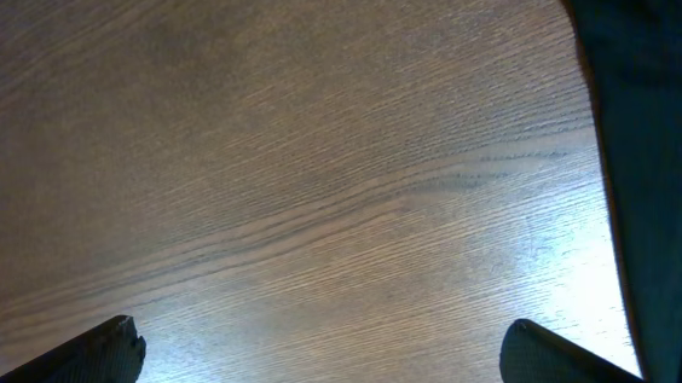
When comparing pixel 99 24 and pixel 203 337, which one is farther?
pixel 203 337

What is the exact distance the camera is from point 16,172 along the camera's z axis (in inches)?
11.09

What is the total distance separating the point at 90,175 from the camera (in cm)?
27.4

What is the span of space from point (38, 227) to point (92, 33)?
0.158m

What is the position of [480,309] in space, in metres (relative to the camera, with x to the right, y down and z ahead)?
(0.092, 0.078, 0.263)

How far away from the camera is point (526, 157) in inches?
9.27

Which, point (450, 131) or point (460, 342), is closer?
point (450, 131)

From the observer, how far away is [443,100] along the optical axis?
0.233 m

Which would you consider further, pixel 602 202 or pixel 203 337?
pixel 203 337

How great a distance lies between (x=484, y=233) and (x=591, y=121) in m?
0.087

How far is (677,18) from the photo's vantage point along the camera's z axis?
0.664 ft

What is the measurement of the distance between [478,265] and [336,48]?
16.1 centimetres

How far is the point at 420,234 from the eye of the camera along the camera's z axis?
255mm

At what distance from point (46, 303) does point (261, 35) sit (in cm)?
28.1

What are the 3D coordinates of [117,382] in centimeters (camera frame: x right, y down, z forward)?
(-4.9, 4.2, 8.2)

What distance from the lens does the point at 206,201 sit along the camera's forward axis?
26.8cm

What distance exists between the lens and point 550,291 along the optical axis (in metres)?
0.254

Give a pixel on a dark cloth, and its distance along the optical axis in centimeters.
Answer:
(657, 160), 22.1 centimeters
